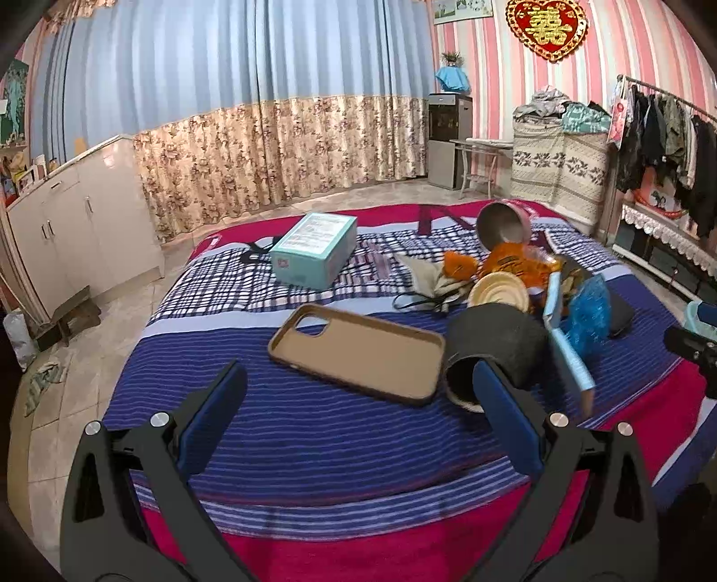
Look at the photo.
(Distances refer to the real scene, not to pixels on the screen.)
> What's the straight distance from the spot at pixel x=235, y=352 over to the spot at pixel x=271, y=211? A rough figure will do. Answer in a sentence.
Going straight from the spot at pixel x=235, y=352 to the spot at pixel x=271, y=211 covers 2214 mm.
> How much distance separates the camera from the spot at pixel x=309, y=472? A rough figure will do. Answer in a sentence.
The estimated depth of the spot at pixel x=309, y=472 from the camera is 147 mm.
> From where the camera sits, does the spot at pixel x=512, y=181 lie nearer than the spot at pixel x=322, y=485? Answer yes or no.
No
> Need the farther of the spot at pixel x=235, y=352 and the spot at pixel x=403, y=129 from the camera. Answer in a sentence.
Of the spot at pixel x=235, y=352 and the spot at pixel x=403, y=129, the more distant from the viewpoint is the spot at pixel x=403, y=129.
